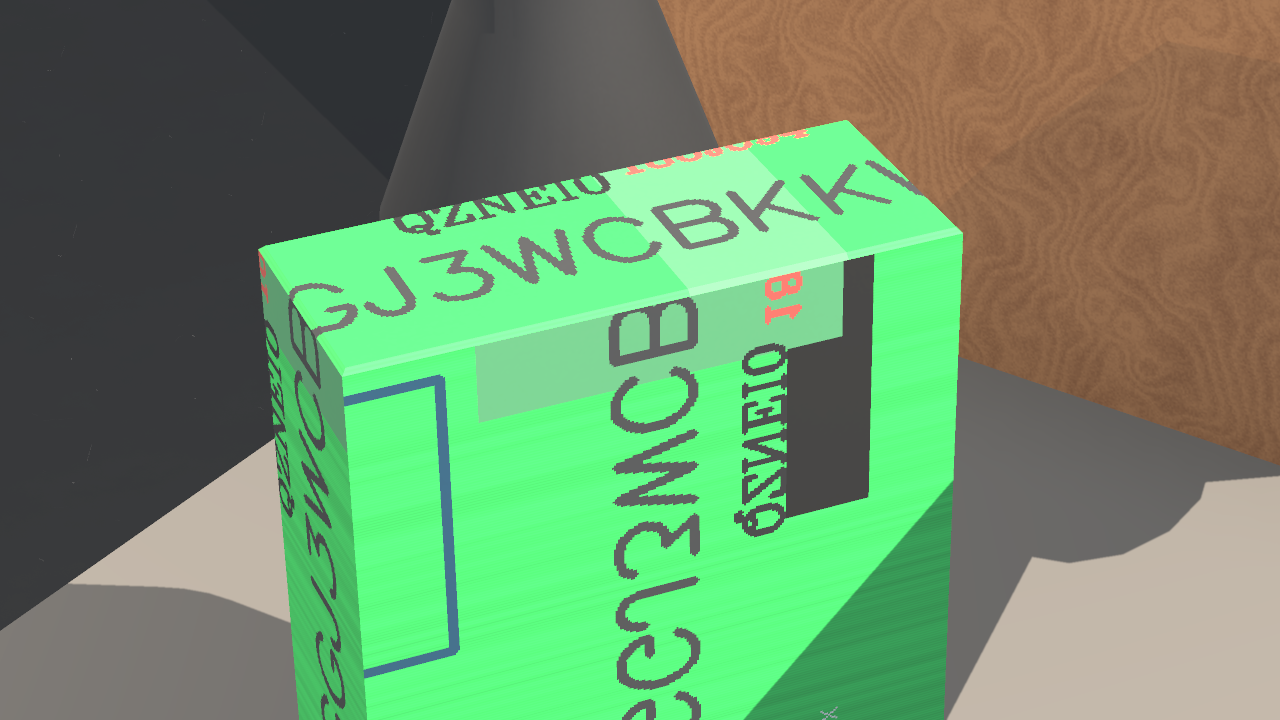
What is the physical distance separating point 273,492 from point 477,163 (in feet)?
0.72

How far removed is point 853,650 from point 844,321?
0.06m

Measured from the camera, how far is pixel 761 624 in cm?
49.6

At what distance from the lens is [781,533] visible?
1.603ft

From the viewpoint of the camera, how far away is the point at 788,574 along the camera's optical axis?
493 mm

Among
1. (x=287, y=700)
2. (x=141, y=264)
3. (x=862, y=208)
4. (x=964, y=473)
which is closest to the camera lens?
(x=862, y=208)

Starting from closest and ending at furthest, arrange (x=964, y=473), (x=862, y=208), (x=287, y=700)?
(x=862, y=208), (x=287, y=700), (x=964, y=473)

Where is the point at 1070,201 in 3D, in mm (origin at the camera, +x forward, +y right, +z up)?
(743, 94, 35)

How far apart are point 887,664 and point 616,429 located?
2.70 inches

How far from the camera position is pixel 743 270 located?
465 mm

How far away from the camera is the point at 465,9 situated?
1.751ft

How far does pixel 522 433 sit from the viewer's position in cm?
46.2

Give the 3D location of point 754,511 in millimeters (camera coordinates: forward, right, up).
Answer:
(485, 16, -22)

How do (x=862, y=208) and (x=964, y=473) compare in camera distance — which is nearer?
(x=862, y=208)

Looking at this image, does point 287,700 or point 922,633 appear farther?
point 287,700

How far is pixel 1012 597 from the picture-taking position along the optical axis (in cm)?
70.2

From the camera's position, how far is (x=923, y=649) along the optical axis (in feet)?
1.68

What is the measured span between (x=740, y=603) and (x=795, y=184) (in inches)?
2.41

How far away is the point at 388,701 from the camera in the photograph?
47.5 centimetres

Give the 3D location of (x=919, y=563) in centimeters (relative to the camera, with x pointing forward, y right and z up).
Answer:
(50.2, 4.1, -3.0)

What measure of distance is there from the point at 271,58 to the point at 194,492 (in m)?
0.57

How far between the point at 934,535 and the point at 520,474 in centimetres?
7.0

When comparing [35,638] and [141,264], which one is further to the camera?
[141,264]
